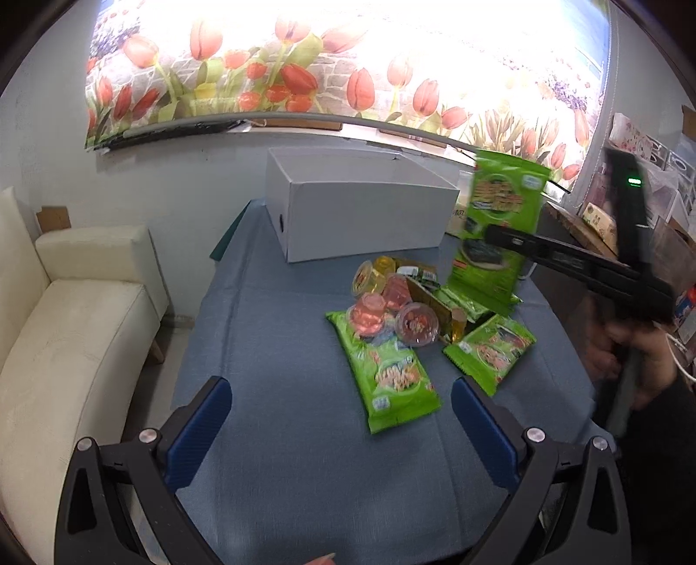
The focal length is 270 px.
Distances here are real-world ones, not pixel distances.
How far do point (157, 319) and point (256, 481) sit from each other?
814 mm

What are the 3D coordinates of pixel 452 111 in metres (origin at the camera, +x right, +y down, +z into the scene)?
(0.247, -0.431, 0.458)

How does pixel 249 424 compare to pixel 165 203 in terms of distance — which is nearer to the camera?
pixel 249 424

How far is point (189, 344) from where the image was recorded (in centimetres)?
25.6

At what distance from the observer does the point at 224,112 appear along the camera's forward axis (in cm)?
42.1

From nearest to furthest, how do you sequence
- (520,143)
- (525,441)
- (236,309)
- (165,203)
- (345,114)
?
(525,441), (236,309), (345,114), (520,143), (165,203)

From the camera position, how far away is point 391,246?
42.8 cm

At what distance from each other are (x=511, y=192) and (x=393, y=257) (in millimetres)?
240

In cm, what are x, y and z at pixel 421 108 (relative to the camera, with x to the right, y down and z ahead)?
(17.1, -42.1, 45.9)

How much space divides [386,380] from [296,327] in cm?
11.5

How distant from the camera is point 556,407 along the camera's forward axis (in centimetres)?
24.9

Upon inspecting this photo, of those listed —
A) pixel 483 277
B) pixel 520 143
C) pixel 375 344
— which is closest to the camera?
pixel 483 277

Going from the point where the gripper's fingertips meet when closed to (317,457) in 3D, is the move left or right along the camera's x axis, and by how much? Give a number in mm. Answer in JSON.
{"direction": "left", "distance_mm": 21}

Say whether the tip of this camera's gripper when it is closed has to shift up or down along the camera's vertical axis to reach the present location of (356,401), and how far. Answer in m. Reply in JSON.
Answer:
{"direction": "down", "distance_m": 0.060}

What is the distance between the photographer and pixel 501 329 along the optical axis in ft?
1.05

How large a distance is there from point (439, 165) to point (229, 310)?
59.9cm

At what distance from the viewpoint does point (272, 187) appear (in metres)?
0.41

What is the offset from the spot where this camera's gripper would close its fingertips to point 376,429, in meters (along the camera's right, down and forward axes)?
(0.029, 0.077, 0.082)

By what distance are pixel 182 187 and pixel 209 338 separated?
1.776ft

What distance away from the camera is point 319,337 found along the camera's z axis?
0.944 feet

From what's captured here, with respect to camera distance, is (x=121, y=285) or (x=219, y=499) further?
(x=121, y=285)

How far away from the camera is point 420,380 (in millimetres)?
246

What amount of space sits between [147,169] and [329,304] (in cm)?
65.2

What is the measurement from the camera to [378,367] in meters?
0.25

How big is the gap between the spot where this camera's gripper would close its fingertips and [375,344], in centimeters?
14.9

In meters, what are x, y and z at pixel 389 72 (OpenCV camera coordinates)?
(0.095, -0.476, 0.400)
